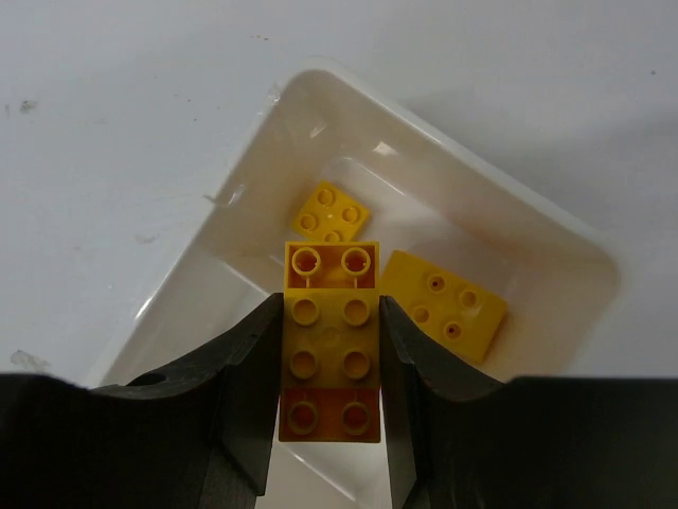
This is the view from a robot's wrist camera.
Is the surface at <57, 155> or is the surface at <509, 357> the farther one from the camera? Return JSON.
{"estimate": "surface at <57, 155>"}

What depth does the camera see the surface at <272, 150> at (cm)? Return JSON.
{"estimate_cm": 17.2}

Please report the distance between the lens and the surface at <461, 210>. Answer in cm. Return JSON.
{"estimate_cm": 20.3}

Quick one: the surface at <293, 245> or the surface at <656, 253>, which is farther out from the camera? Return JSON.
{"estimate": "surface at <656, 253>"}

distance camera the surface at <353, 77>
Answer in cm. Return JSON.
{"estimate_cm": 14.8}

